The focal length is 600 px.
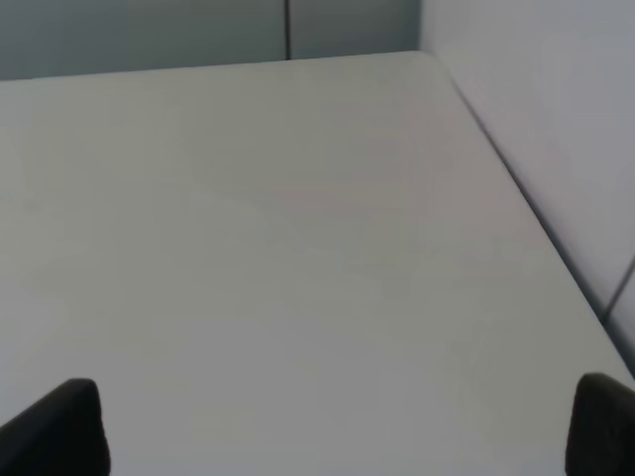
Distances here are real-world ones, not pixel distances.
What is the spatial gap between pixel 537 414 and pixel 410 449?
0.090m

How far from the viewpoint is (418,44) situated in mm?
759

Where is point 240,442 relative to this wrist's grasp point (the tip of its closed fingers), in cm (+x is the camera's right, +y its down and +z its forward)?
(-5.1, 9.5, 25.7)

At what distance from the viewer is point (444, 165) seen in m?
0.558

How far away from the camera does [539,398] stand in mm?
403

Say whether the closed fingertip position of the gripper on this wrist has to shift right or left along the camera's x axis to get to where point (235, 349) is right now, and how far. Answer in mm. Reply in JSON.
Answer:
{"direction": "left", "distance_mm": 61}

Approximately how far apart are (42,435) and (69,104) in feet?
1.851

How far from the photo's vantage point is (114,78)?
62.8 centimetres

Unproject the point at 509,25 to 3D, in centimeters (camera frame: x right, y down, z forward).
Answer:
(17.1, -19.2, 53.3)

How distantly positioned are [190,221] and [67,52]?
374 millimetres

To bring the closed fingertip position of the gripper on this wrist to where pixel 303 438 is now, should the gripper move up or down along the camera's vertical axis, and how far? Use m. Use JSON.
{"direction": "down", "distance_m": 0.094}

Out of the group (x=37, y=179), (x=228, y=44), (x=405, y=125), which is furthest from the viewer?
(x=228, y=44)

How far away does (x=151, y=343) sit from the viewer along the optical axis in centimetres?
42.1

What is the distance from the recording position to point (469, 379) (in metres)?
0.411

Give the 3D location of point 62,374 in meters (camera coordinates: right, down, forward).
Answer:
(-0.169, 0.088, 0.403)

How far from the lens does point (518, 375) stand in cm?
41.4

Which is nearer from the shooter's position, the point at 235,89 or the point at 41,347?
the point at 41,347

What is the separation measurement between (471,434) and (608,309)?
15.7 cm

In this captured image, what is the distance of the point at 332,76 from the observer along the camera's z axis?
64.8 centimetres

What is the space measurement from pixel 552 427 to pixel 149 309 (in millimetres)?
288

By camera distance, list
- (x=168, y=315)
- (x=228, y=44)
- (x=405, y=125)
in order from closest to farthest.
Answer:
(x=168, y=315), (x=405, y=125), (x=228, y=44)

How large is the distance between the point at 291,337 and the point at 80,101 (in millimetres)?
346

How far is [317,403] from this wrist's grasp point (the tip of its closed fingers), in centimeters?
28.6

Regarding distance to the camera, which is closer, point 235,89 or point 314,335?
point 314,335

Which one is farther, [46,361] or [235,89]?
[235,89]

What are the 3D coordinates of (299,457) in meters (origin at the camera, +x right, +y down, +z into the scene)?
(-0.010, 0.133, 0.371)

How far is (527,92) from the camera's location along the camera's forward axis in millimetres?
521
